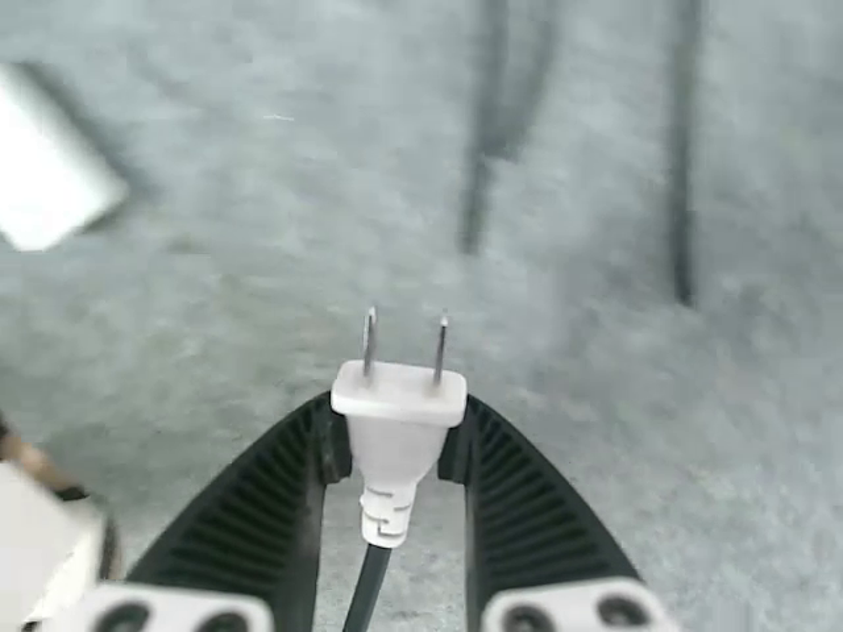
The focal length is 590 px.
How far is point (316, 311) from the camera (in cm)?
21.8
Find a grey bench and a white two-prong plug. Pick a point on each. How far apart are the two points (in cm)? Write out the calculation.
Grey bench: at (631, 331), depth ≈ 22.5 cm
White two-prong plug: at (397, 441), depth ≈ 11.7 cm
Difference across the image ≈ 8.5 cm
Depth difference = 22.5 − 11.7 = 10.8 cm
Straight-line distance = √(difference across the image² + depth difference²) = √(8.5² + 10.8²) = 13.7 cm
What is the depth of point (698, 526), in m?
0.267
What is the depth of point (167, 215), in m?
0.203
